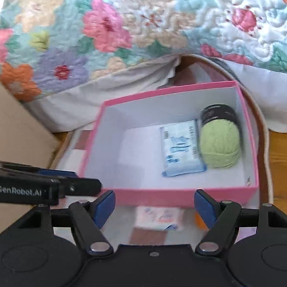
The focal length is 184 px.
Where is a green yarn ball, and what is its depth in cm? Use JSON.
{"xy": [220, 144], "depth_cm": 29.2}
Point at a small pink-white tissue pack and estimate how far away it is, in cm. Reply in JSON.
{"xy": [159, 217], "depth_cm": 31.1}
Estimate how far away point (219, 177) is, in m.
0.330
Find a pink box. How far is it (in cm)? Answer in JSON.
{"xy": [181, 197], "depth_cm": 26.0}
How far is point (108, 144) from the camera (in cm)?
39.3
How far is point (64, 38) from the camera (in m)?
0.361
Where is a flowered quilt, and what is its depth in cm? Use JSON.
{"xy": [156, 30], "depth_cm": 29.1}
